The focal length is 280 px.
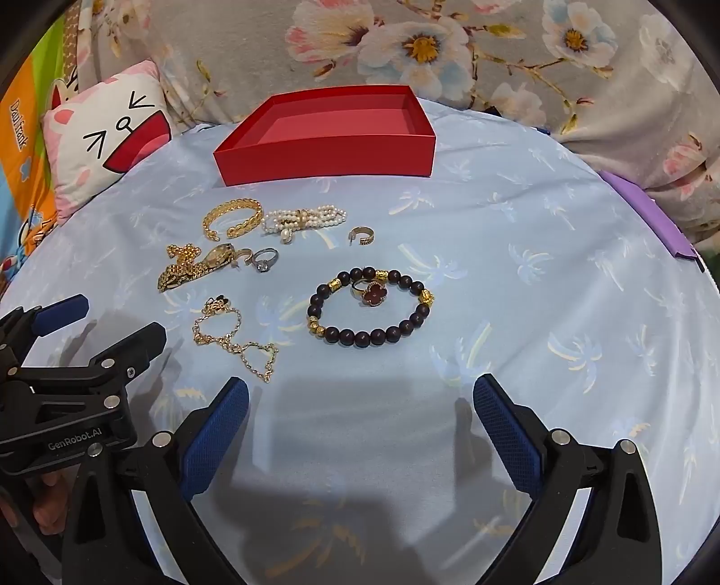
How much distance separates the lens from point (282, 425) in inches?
4.62

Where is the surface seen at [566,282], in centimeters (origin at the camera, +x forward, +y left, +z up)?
(17.4, -15.9, 1.6)

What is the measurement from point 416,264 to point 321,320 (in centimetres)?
7.6

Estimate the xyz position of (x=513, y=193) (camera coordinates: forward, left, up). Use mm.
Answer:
(264, -171, 123)

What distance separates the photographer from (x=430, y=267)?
0.185 meters

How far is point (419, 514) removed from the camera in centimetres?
9.0

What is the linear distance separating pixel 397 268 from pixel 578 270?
16.0cm

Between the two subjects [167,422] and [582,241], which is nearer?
[167,422]

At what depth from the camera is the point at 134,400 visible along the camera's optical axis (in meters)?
0.117

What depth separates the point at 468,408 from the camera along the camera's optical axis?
0.397ft

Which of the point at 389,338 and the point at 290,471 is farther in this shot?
the point at 389,338

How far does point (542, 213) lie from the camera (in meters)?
0.238

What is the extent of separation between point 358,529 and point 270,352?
0.100 meters

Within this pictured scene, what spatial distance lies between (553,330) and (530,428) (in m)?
0.107

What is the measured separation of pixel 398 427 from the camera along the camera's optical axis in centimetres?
11.7

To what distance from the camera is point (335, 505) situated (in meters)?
0.094

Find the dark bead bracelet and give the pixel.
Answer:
[371, 313]

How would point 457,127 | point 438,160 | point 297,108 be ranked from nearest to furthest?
point 438,160 → point 457,127 → point 297,108
